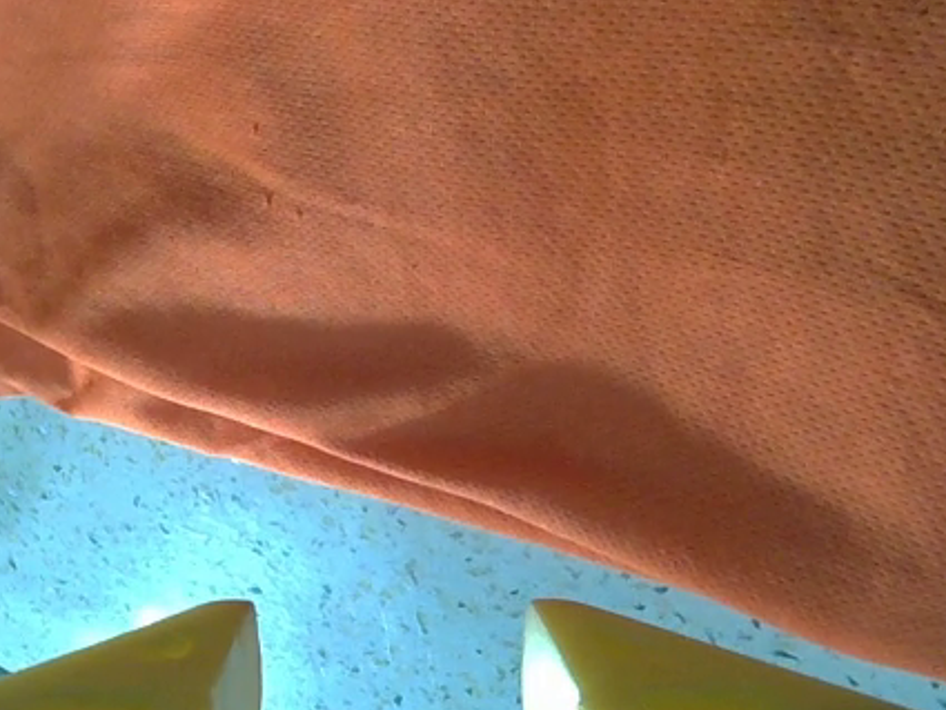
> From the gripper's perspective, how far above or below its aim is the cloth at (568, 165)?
up: 0.033 meters
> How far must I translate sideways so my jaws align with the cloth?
right: 0.029 meters
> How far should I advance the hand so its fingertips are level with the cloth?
around 0.067 meters
